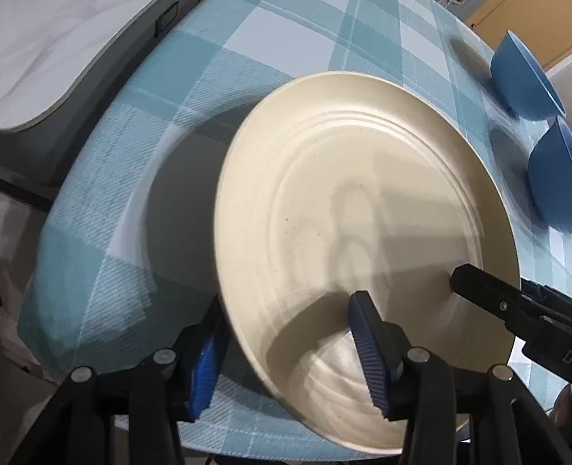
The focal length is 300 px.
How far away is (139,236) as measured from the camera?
0.395 ft

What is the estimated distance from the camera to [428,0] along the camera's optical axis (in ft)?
1.240

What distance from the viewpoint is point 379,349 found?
8.1 cm

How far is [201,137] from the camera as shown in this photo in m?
0.144

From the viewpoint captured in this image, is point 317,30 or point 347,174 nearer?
point 347,174

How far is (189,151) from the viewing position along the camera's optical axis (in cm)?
14.0

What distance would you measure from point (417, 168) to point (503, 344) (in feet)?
0.414

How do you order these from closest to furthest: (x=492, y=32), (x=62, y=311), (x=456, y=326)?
(x=62, y=311), (x=456, y=326), (x=492, y=32)

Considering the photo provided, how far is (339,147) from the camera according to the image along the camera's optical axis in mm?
152

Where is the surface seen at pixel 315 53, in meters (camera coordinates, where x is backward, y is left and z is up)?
(-0.196, -0.022, 0.138)

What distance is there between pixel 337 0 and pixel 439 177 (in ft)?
0.753

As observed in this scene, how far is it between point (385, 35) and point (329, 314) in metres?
0.289

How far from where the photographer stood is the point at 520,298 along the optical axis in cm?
11.7

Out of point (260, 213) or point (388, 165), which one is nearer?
point (260, 213)

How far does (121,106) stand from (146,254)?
0.082 meters

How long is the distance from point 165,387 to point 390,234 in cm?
13.1

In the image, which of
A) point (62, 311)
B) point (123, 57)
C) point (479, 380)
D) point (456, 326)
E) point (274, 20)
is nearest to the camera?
point (479, 380)

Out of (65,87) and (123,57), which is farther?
(123,57)

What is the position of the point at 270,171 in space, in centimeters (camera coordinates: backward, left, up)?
(-13.0, 0.7, 2.7)

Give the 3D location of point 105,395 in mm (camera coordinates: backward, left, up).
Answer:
(-62, 50, -46)

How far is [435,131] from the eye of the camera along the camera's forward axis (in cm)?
17.0

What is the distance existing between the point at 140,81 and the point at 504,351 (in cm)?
27.0

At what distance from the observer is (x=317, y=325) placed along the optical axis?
124 millimetres
